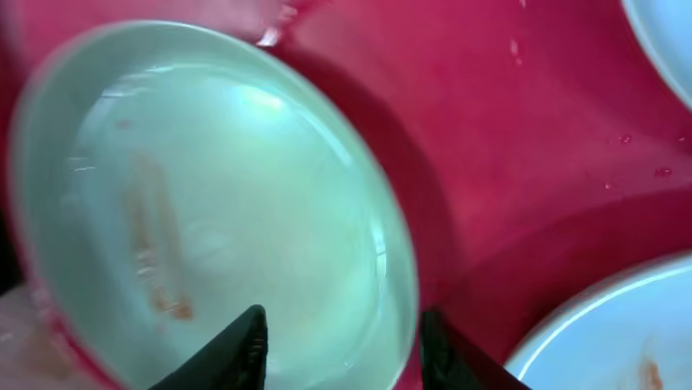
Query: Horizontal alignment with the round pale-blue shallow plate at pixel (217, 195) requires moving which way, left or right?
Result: Left.
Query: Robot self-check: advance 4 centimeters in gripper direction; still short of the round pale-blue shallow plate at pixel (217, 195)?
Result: Yes.
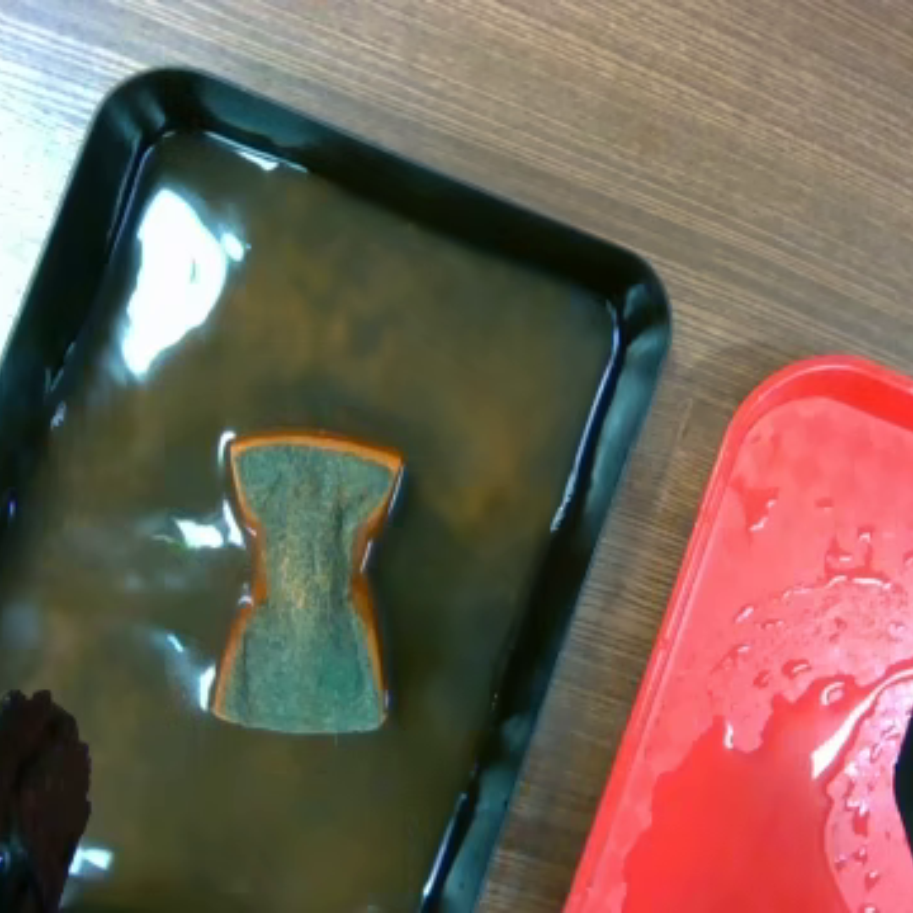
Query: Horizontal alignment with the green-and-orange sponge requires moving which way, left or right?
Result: Left.
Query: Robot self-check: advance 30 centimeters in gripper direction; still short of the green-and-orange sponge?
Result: No.
